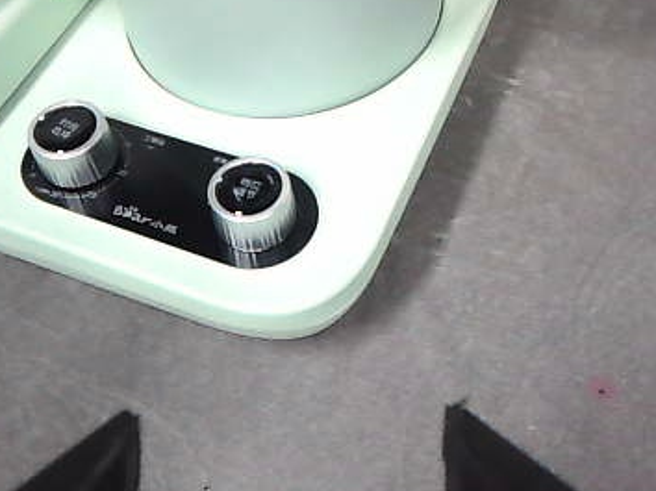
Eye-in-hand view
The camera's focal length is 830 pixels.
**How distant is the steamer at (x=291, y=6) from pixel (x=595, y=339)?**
187mm

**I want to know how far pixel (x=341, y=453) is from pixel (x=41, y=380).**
135mm

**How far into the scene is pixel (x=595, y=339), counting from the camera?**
360mm

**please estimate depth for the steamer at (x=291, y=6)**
313mm

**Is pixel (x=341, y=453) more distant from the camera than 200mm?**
Yes

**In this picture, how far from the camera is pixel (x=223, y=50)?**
333mm

